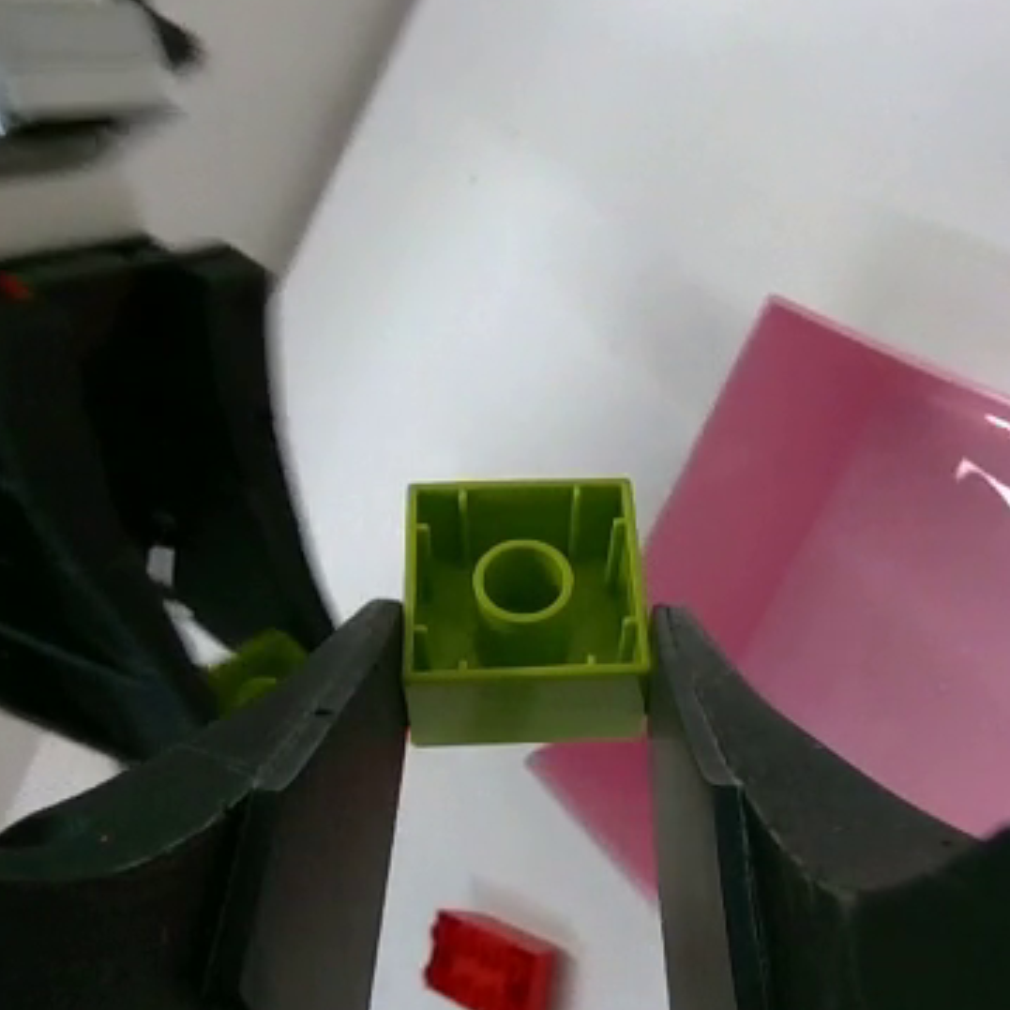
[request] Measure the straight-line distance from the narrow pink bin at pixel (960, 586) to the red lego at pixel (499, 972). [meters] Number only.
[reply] 0.229
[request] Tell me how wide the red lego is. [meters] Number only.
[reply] 0.036
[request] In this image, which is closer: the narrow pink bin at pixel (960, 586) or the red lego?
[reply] narrow pink bin
